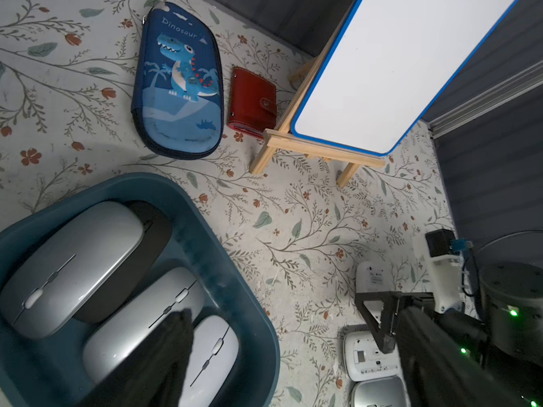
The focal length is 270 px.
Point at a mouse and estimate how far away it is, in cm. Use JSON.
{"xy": [78, 258], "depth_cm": 22.3}
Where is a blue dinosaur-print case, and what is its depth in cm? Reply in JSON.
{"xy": [177, 106], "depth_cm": 34.0}
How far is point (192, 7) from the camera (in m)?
0.454
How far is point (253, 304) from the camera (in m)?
0.278
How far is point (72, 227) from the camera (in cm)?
23.2
